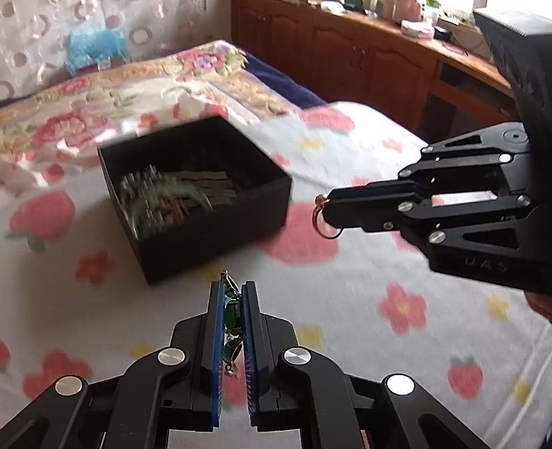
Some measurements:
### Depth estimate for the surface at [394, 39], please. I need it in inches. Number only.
48.0

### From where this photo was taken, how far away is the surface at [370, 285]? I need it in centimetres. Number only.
26.0

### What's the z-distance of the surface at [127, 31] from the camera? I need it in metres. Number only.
1.631

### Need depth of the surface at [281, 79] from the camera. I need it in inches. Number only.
47.6

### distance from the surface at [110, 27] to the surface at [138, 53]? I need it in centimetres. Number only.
26.1

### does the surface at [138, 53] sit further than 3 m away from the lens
No.

